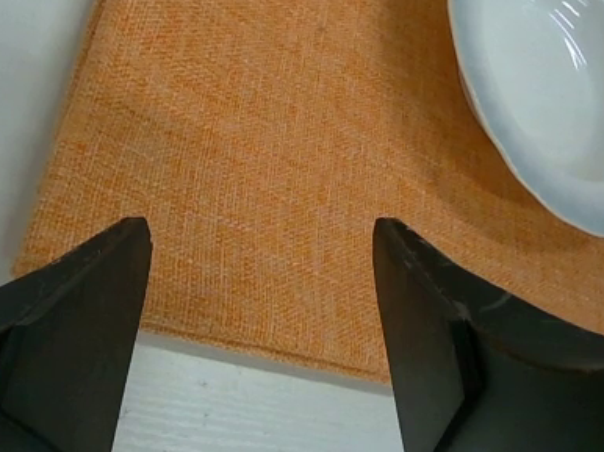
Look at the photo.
axial distance tip to the white plate seen at (x=568, y=69):
0.179 m
fingertip-to-white plate seen at (x=568, y=69) lateral offset:
right by 0.163 m
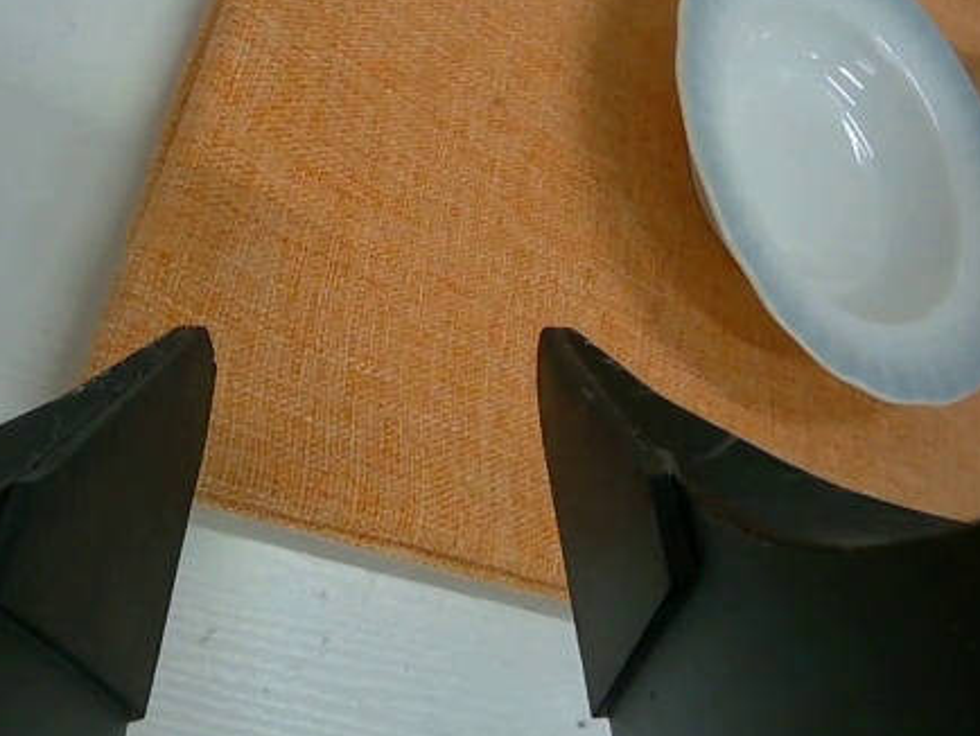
axial distance tip to the white plate seen at (x=850, y=165):
0.166 m
fingertip-to-white plate seen at (x=850, y=165) lateral offset:
right by 0.178 m
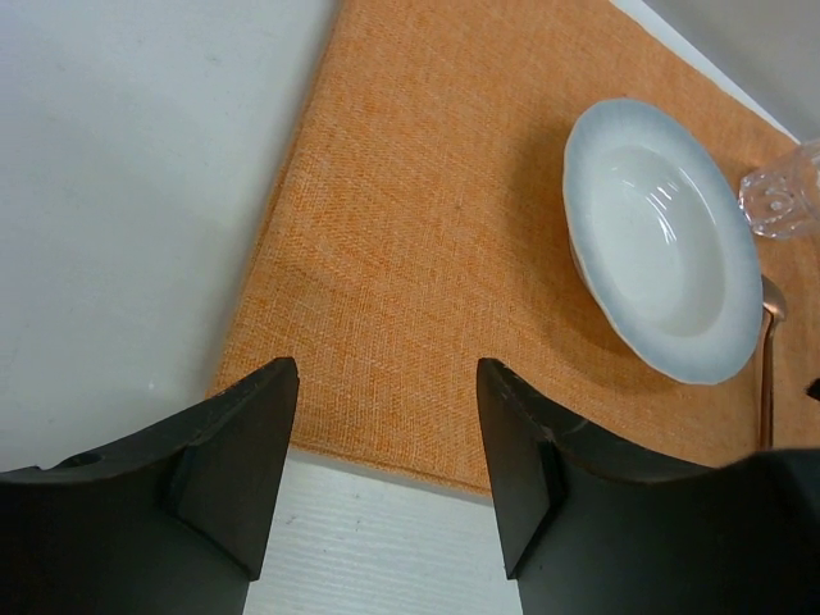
axial distance tip to the white plate seen at (x=659, y=229):
0.181 m
fingertip-to-spoon seen at (x=773, y=297) lateral offset:
right by 0.291 m
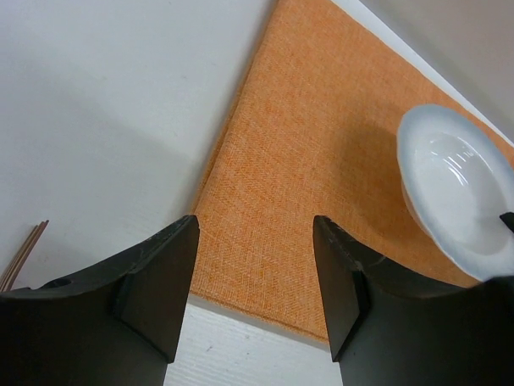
axial distance tip to the white plate seen at (x=460, y=181):
0.134 m
fingertip-to-white plate seen at (x=460, y=181) lateral offset:
right by 0.197 m
